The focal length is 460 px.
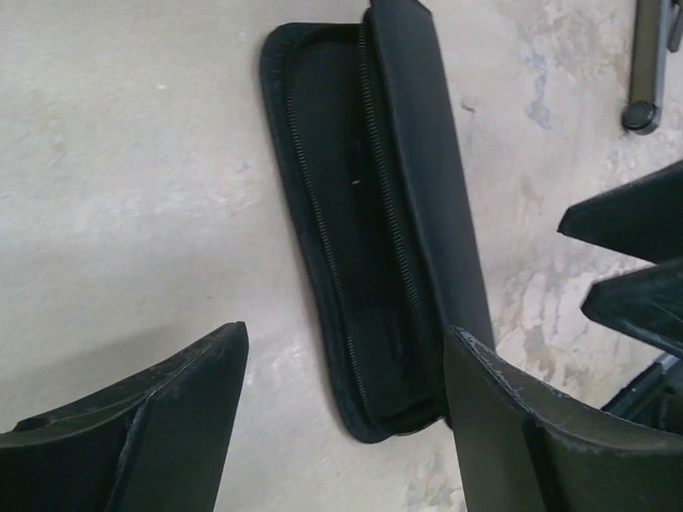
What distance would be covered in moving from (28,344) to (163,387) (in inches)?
4.11

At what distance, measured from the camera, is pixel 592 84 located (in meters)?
0.37

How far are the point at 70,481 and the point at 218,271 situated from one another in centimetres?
14.3

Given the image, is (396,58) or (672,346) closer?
(672,346)

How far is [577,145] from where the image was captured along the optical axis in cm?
35.7

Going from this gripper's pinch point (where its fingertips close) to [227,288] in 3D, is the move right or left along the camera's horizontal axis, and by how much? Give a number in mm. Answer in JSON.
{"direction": "left", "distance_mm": 50}

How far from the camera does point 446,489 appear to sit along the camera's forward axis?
272 millimetres

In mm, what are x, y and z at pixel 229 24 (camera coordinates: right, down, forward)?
(-49, -103, 206)

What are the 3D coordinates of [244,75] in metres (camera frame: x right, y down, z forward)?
(-0.043, -0.081, 0.209)

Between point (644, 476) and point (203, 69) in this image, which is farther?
point (203, 69)

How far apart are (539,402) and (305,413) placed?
15.8cm

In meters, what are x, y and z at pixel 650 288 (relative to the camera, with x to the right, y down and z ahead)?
(0.092, 0.010, 0.130)

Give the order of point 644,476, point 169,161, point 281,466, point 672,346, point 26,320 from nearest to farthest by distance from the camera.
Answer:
point 644,476 < point 672,346 < point 26,320 < point 169,161 < point 281,466

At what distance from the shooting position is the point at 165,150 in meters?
0.19

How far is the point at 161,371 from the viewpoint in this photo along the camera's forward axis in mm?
102

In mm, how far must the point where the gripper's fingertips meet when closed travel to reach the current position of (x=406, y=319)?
100

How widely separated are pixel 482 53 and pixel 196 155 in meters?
0.20

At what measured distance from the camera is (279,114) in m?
0.21

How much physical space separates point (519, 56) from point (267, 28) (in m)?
0.19

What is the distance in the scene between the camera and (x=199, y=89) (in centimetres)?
19.8

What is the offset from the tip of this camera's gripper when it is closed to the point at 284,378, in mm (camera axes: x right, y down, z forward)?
(-27, 32, 69)

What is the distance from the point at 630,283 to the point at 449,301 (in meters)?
0.07

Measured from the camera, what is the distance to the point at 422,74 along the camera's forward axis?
20.1cm

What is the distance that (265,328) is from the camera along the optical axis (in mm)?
212

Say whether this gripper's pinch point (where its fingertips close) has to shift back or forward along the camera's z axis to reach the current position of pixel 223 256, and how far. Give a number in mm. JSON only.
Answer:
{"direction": "forward", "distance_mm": 54}

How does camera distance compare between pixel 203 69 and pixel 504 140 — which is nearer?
pixel 203 69

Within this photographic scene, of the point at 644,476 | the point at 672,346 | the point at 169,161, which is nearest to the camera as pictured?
the point at 644,476
